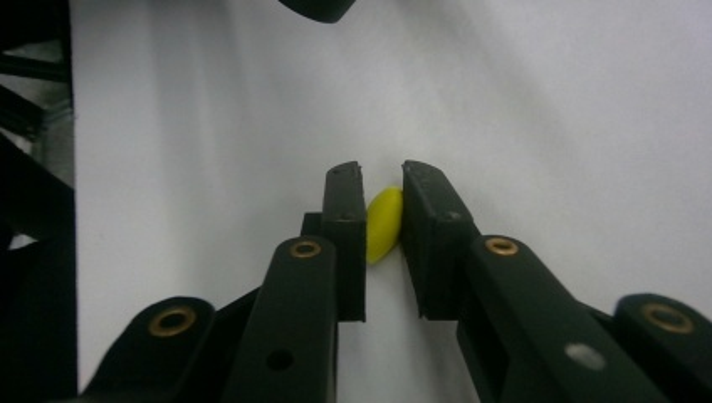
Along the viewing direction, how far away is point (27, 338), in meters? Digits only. 0.159
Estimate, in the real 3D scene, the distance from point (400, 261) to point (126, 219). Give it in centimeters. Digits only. 9.9
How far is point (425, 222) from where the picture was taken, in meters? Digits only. 0.076
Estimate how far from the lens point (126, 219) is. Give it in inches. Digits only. 5.1
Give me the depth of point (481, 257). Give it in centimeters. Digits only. 6.5
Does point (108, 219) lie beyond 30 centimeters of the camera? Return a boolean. False
